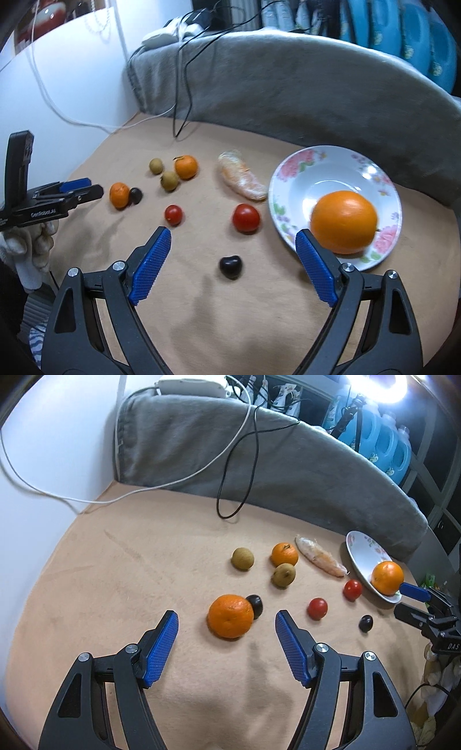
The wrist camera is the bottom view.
- Is the large orange near (230, 616) nearer than 20 cm to the camera or not? Return a boolean.
- True
- Which is nearer in depth, the dark plum-like fruit near (255, 604) or the small mandarin near (284, 554)?
- The dark plum-like fruit.
- How far does the camera sit from the spot at (143, 541)?
- 20.8 cm.
- what is distance of the spot at (191, 631) to the camera
- 15.2 cm.
- Between the large orange near (230, 616) and the small mandarin near (284, 554), how far is it?
- 11.5 cm.
